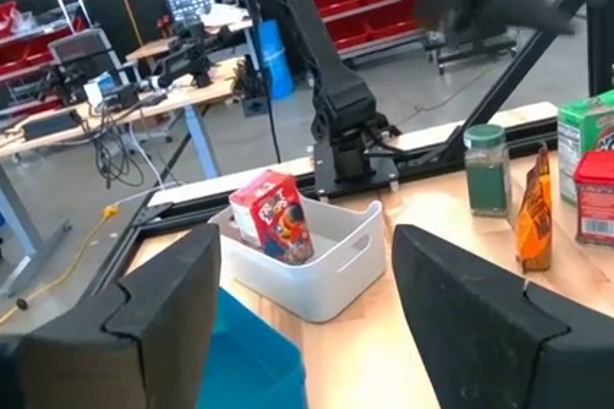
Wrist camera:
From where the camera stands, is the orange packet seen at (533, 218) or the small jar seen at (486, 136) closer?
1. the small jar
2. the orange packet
2.
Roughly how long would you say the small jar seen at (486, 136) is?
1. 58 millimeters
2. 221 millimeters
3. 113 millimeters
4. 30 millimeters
3.
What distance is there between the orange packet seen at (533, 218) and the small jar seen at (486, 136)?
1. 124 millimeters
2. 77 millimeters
1.
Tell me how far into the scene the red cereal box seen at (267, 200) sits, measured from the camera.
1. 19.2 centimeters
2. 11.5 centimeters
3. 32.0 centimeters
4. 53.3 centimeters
4.
